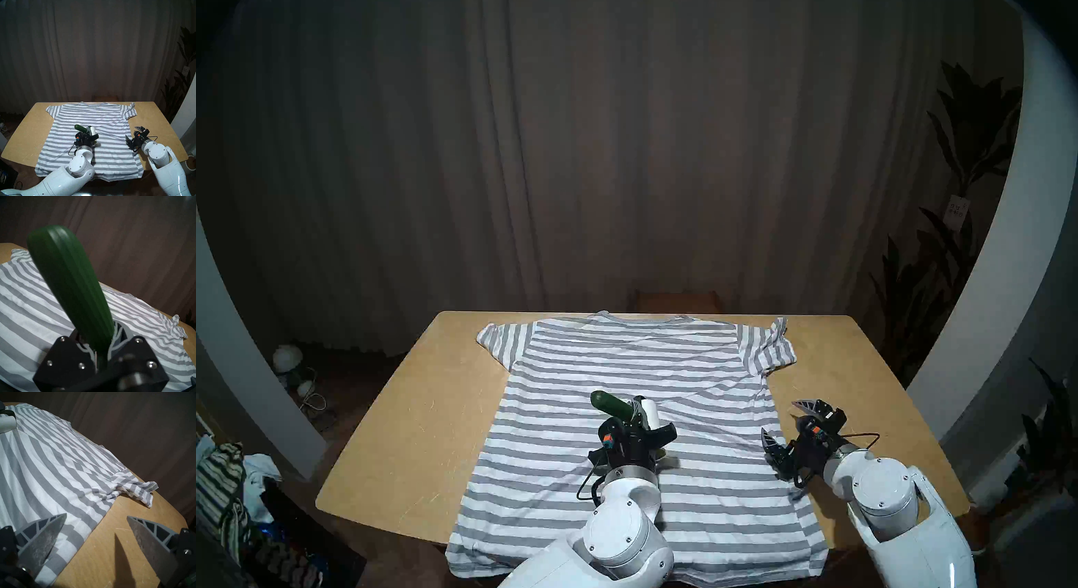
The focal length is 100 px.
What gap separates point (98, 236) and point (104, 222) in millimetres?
138

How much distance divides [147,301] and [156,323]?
856mm

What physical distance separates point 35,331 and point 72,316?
9.7 cm

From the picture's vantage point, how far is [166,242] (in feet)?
2.671

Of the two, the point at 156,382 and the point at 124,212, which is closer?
the point at 156,382

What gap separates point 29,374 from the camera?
0.254 feet

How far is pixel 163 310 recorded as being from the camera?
1.070 metres

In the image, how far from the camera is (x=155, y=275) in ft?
3.125

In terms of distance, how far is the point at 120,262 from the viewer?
0.973 metres

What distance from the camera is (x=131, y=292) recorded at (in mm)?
1072

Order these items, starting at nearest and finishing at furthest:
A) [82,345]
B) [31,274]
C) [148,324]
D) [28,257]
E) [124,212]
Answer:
1. [82,345]
2. [31,274]
3. [148,324]
4. [28,257]
5. [124,212]

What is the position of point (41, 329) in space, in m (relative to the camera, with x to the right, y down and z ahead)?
(-0.082, 0.051, 0.134)

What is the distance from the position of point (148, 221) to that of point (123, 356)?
44.74 inches

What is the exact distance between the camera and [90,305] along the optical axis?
6.7cm

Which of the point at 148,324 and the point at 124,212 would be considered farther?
the point at 124,212

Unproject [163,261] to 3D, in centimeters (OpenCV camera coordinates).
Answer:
(66.8, -33.0, 88.3)

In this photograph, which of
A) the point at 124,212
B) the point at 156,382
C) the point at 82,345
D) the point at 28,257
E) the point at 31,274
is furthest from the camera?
the point at 124,212

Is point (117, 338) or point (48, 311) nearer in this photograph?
point (117, 338)

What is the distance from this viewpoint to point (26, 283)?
0.685 ft

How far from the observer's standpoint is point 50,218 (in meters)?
0.858

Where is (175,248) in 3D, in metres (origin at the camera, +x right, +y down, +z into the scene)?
(0.770, -0.452, 0.813)

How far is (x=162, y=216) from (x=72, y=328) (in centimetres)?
119.8

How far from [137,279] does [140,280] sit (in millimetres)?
41
